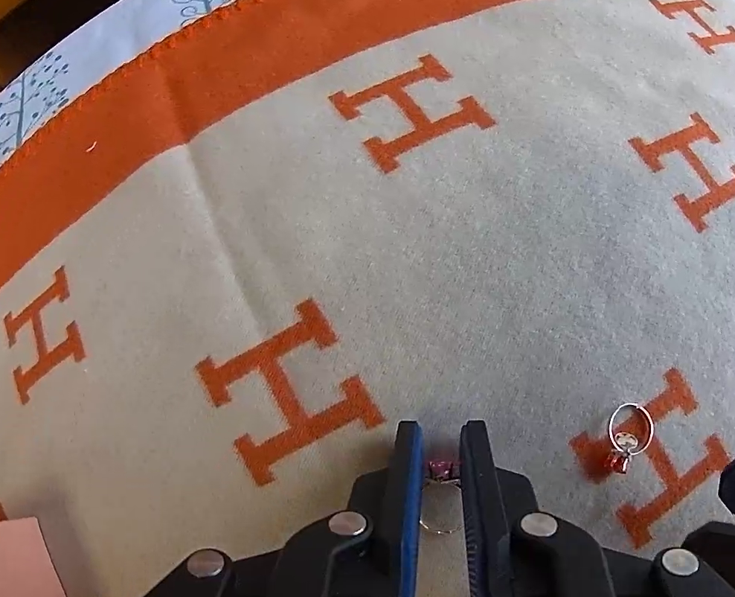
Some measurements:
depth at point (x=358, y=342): 14 centimeters.
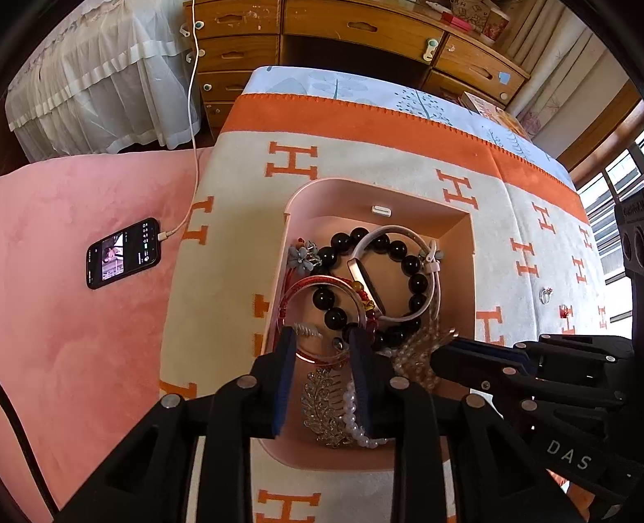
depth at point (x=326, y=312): 17 centimeters.
